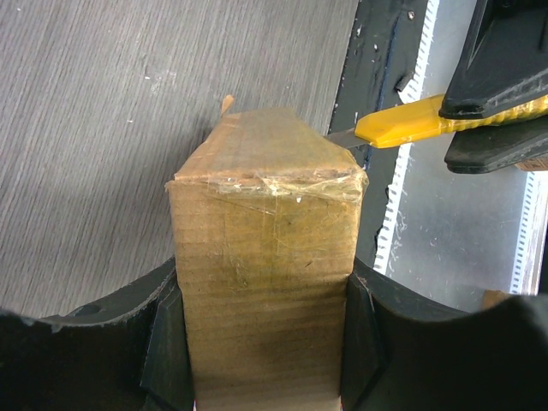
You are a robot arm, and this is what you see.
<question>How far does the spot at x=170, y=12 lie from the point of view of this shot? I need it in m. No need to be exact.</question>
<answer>The spot at x=170, y=12 sits about 0.25 metres away.</answer>
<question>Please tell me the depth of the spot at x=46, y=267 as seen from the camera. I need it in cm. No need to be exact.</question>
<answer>That's 21 centimetres.</answer>
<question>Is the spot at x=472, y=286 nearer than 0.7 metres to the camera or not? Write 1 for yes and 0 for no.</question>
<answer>1</answer>
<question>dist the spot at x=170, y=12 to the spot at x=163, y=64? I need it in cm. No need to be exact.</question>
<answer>Straight line: 4 centimetres.</answer>
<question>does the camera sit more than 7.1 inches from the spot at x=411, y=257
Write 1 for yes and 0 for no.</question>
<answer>1</answer>
